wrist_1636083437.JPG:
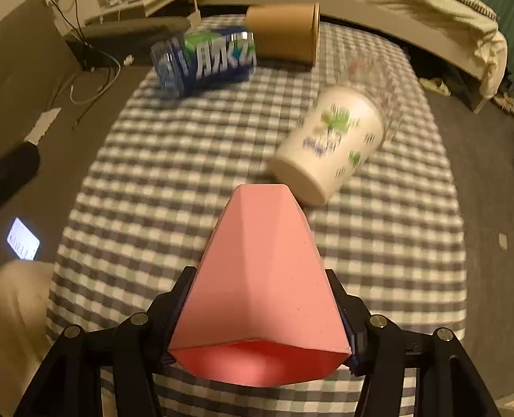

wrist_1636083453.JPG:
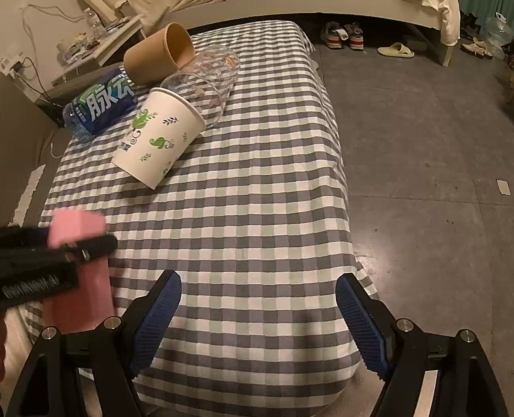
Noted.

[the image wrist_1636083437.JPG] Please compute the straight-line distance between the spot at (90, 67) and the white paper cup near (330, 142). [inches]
39.2in
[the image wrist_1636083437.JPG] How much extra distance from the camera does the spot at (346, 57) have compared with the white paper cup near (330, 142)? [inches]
5.6in
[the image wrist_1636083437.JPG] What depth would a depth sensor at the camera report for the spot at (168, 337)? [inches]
2.7in
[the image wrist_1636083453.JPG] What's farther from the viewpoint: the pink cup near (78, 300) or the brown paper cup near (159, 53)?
the brown paper cup
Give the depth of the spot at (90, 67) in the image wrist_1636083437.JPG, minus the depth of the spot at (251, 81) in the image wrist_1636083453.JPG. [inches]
14.7in
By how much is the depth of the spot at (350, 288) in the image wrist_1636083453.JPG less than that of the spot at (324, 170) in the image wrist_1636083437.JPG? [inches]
2.3in
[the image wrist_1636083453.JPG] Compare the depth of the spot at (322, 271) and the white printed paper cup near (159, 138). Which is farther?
the white printed paper cup near (159, 138)
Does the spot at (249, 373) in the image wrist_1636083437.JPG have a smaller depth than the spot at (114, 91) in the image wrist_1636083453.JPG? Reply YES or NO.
YES
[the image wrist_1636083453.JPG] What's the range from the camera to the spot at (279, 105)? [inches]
9.9in
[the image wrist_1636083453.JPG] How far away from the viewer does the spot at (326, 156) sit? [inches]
8.3in
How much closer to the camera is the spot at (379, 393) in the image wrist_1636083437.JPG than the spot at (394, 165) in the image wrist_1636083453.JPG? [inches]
28.6in
